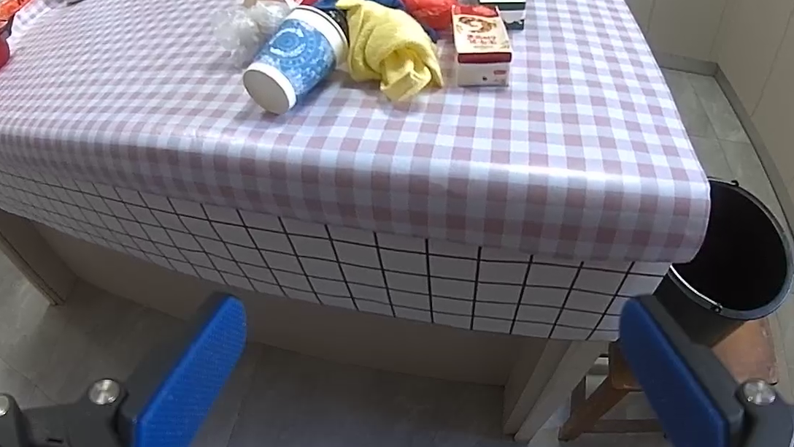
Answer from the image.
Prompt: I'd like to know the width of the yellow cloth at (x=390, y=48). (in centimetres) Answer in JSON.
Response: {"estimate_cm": 7.6}

